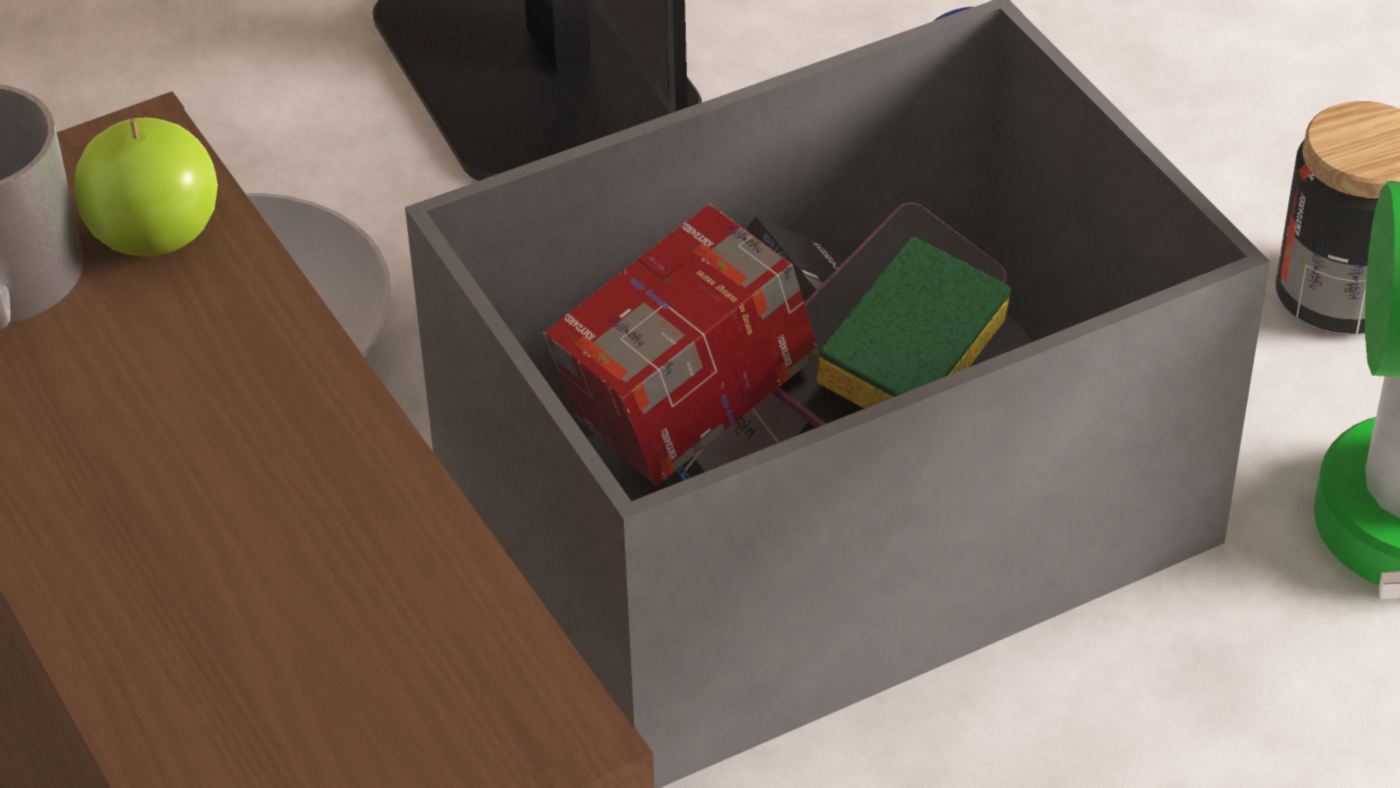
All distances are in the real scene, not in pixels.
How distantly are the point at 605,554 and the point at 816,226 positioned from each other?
346 mm

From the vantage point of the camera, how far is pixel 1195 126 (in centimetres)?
197.1

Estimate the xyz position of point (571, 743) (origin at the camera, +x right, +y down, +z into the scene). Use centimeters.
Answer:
(-5.2, 14.1, 119.2)

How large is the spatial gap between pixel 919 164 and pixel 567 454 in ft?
1.253

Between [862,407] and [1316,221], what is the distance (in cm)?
35.2

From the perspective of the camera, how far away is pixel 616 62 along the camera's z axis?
201.3 centimetres

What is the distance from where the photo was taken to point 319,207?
1847mm

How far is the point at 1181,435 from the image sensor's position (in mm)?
1616

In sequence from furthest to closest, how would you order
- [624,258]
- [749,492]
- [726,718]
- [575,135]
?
[575,135] > [624,258] > [726,718] > [749,492]

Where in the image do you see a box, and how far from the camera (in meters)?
(683, 343), 1.513 meters

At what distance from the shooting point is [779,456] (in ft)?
4.784

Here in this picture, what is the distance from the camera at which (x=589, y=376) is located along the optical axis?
1521mm

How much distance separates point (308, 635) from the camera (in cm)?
123.5

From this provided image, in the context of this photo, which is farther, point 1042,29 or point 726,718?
point 1042,29

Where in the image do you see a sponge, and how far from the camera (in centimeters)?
(913, 326), 157.0 centimeters

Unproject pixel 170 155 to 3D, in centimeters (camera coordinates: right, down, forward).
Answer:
(-24.4, -11.0, 136.7)

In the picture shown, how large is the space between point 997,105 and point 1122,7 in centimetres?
34.4

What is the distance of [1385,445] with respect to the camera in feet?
5.422

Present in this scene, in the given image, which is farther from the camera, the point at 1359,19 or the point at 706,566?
the point at 1359,19
